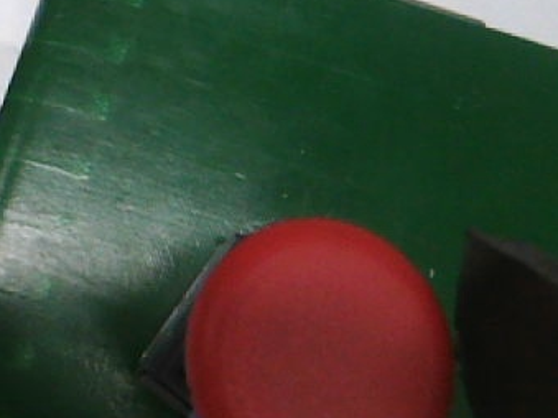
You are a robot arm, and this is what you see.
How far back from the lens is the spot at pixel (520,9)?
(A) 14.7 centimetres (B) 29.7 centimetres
(B) 29.7 centimetres
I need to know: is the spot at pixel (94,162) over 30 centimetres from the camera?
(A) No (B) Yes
(A) No
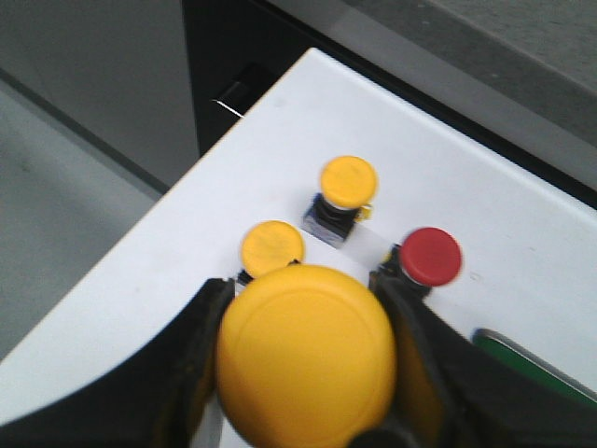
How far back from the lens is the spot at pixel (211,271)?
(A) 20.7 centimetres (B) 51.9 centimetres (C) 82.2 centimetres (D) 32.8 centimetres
(D) 32.8 centimetres
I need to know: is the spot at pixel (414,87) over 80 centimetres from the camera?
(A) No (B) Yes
(A) No
